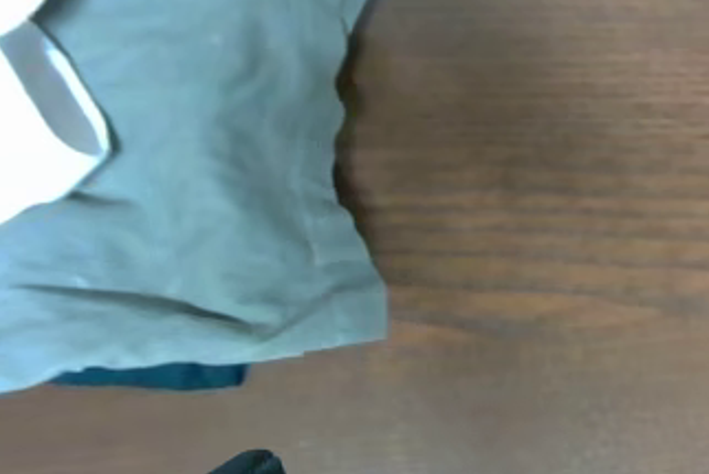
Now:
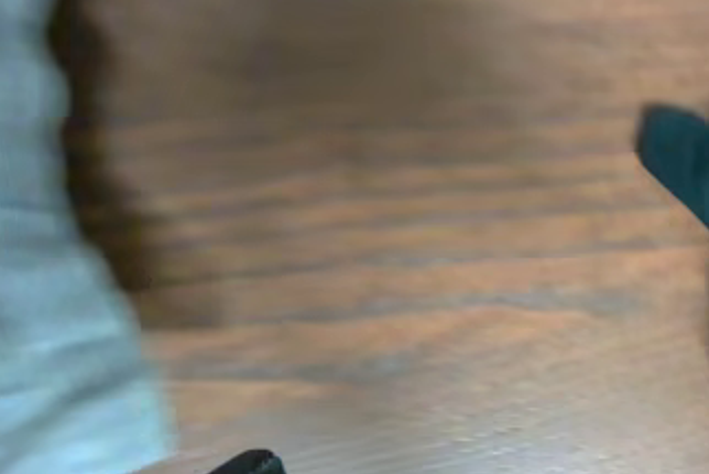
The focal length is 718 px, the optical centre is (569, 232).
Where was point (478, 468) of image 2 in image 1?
[572, 410]
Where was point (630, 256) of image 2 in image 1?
[697, 274]
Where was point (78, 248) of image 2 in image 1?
[347, 211]
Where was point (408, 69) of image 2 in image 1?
[551, 129]
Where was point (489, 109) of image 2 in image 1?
[604, 160]
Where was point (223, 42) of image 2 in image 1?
[433, 102]
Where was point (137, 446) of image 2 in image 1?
[375, 325]
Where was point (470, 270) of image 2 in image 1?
[579, 269]
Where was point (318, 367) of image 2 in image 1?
[469, 321]
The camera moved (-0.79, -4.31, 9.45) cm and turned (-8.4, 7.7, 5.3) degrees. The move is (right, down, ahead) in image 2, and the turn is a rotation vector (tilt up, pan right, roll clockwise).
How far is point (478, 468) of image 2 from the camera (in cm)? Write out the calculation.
Match in image 1: (572, 410)
Lens distortion: small
Corrected for the turn = (572, 410) rotated by (8.4, -7.7, -5.3) degrees = (487, 306)
Shift in y = 306 - 468 = -162 px
Pixels from centre = 306 - 232 = 74 px
Depth = (focal length × move down - pixels from centre × move ahead) / shift = (718 × (-4.31) - 74 × 9.45) / (-162) = (-3094.58 - 699.3) / (-162) = -3793.88 / (-162) = 23.4 cm
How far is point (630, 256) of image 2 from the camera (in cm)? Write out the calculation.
Match in image 1: (697, 274)
Lens distortion: small
Corrected for the turn = (697, 274) rotated by (8.4, -7.7, -5.3) degrees = (598, 161)
Shift in y = 161 - 256 = -95 px
Pixels from centre = 161 - 232 = -71 px
Depth = (focal length × move down - pixels from centre × move ahead) / shift = (718 × (-4.31) - (-71) × 9.45) / (-95) = (-3094.58 - (-670.95)) / (-95) = -2423.63 / (-95) = 25.5 cm
